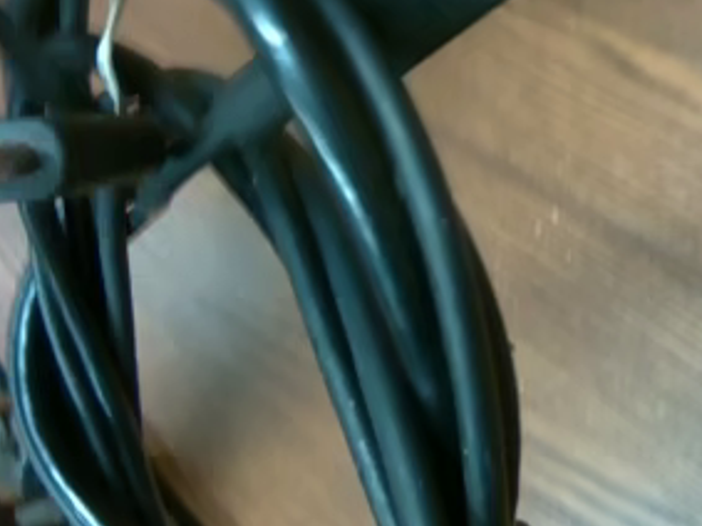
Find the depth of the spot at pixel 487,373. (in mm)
80 mm from the camera.
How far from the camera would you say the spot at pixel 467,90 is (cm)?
40 cm, roughly.
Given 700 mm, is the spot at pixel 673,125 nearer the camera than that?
Yes.
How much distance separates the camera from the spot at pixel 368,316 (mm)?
About 84 mm from the camera.
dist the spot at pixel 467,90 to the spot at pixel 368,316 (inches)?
roughly 13 in
